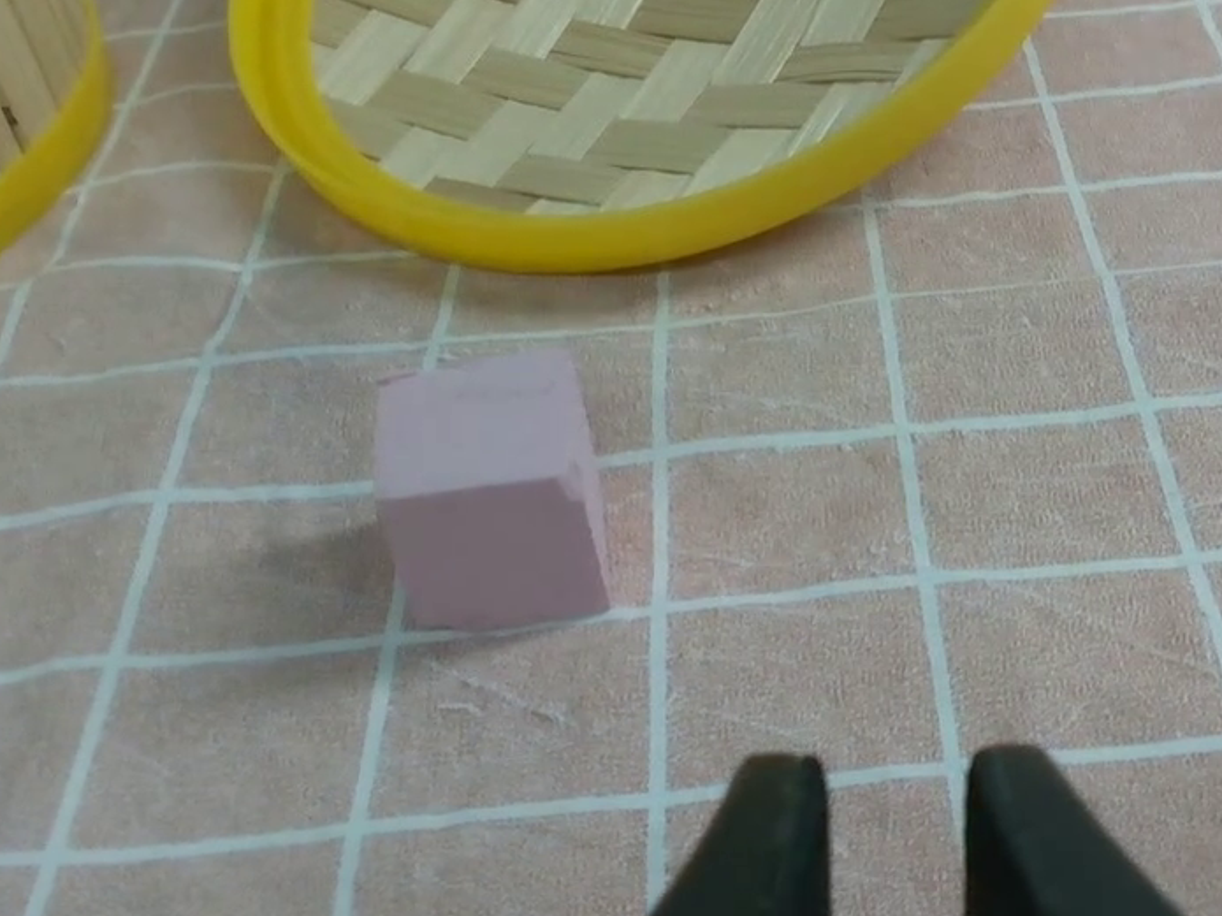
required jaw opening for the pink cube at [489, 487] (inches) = 1.4
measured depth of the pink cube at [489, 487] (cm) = 26.2
